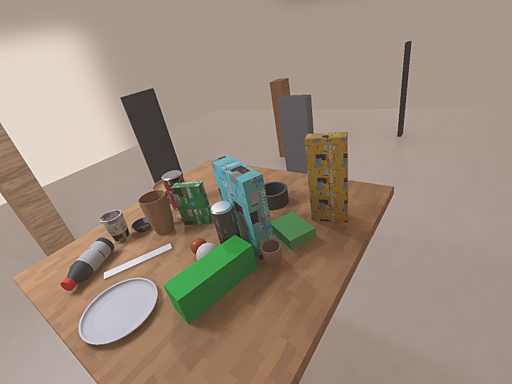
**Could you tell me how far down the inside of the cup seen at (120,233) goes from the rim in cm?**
around 8.1 cm

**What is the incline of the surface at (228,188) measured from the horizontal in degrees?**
around 90 degrees

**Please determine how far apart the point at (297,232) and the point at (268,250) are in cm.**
around 8.8 cm

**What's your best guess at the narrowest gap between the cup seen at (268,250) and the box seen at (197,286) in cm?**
around 1.6 cm

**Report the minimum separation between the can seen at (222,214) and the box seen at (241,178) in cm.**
around 0.6 cm

